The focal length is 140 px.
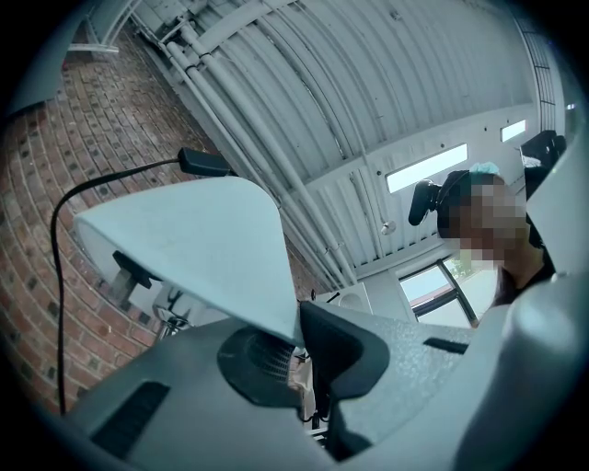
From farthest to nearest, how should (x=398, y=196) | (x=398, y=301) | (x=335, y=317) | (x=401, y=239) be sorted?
(x=401, y=239), (x=398, y=301), (x=398, y=196), (x=335, y=317)

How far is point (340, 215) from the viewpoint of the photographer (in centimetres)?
183.2

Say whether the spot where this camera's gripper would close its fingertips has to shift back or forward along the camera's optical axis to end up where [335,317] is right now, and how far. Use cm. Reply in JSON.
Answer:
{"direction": "back", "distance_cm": 3.4}

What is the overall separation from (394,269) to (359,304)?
66.65 inches

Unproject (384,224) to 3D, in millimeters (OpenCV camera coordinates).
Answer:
(1016, -98, 1443)

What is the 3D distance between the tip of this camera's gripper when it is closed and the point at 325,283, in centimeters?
226.4

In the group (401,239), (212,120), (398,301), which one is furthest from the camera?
(401,239)

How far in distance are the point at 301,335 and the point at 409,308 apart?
2468 millimetres

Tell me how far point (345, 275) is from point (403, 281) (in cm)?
130.9

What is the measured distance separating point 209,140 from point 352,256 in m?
2.509

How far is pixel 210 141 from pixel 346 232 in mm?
1976

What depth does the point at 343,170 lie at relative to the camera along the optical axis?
1284 millimetres

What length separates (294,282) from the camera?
1323mm

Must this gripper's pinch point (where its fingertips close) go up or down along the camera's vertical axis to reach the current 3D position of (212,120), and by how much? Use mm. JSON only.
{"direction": "up", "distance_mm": 952}

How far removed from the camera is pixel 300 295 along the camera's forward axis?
1308 millimetres

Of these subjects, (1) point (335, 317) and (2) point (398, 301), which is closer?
(1) point (335, 317)

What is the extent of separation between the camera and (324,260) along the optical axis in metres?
1.825

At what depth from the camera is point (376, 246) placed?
214.2 centimetres

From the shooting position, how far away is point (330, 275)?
2017 mm

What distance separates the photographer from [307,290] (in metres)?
1.510

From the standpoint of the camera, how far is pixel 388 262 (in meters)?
2.172

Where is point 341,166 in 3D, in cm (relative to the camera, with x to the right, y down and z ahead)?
(45.8, -67.1, 126.8)

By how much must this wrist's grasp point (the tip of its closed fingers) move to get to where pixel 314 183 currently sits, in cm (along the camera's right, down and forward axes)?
(18.3, -56.9, 127.3)

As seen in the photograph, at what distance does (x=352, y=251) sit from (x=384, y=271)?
2.400ft

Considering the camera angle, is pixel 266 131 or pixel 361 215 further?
pixel 361 215

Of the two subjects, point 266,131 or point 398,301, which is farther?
point 398,301

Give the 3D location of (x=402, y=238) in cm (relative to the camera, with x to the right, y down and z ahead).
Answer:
(181.3, 9.1, 202.7)
